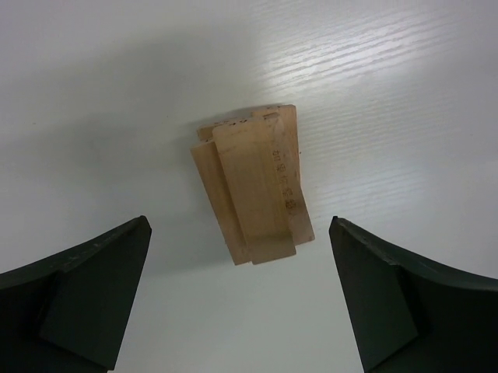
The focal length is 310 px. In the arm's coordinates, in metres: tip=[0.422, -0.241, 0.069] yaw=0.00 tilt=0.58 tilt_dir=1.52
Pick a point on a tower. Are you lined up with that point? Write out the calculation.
Tower: at (253, 186)
Going straight down, the gripper lands at: (238, 212)
Gap right in the picture ≈ 0.008 m
Gap up in the picture ≈ 0.014 m
Picture right, in the arm's axes = (cos(yaw), sin(yaw)) = (cos(0.00), sin(0.00)) = (1.000, 0.000)
Picture up, in the arm's axes = (-sin(yaw), cos(yaw)) = (0.000, 1.000)
Move = gap right * picture right + gap up * picture up = 0.008 * (1.000, 0.000) + 0.014 * (0.000, 1.000) = (0.008, 0.014) m
Target = tip + move = (0.422, -0.241) + (0.008, 0.014) = (0.430, -0.227) m
Length of the move = sqrt(0.008^2 + 0.014^2) = 0.016 m
Lined up (within 0.02 m)? 0.016 < 0.02, so yes
